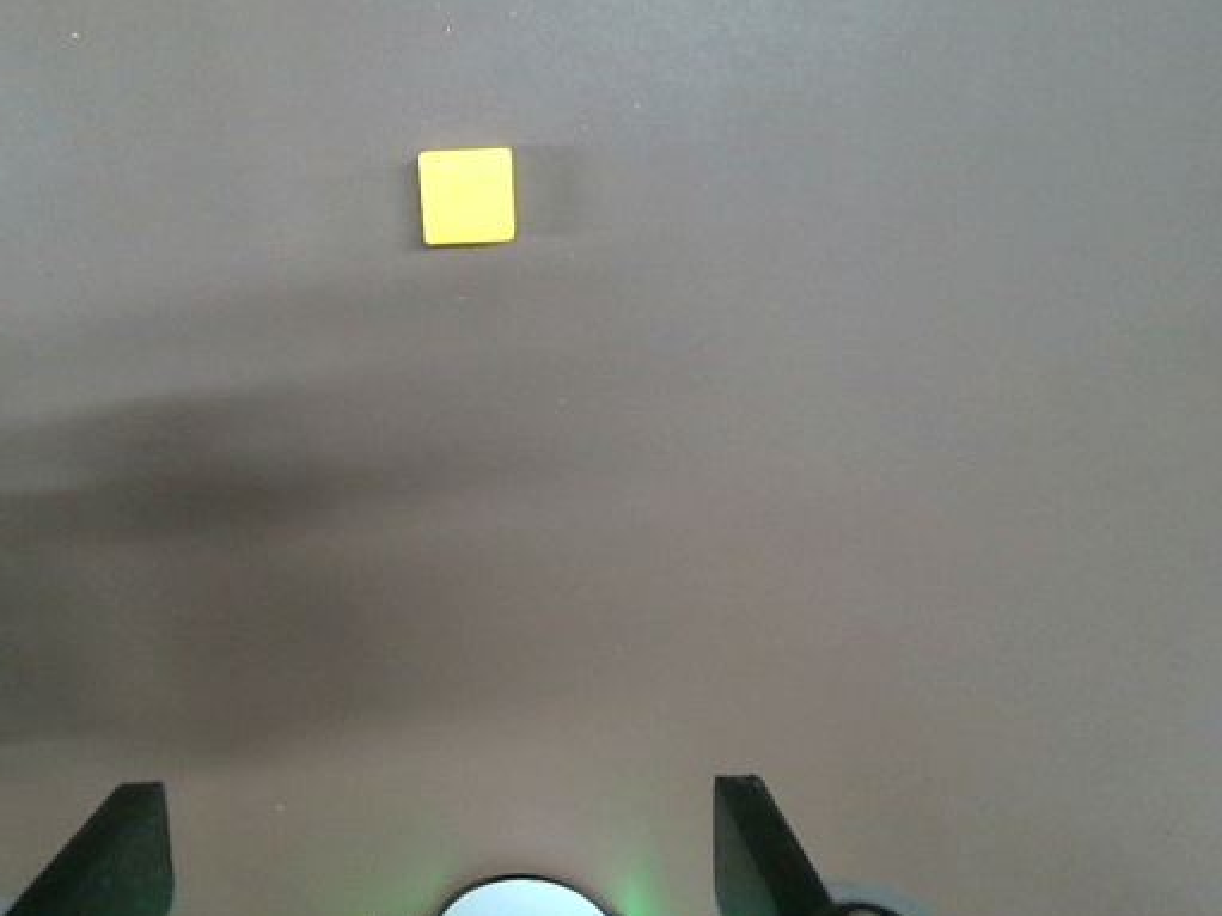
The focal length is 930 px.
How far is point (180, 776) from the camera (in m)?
0.694
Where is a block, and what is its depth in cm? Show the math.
Position in the image: (462, 182)
Edge pixels: (465, 148), (469, 241)
Apparent size = sqrt((469 - 465)^2 + (241 - 148)^2) = 93 px
Real size: about 4.8 cm
Distance from the camera = focal length * real size / apparent size = 930 * 4.8 / 93 = 48.0 cm
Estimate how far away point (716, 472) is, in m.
0.597
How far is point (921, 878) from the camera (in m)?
0.703
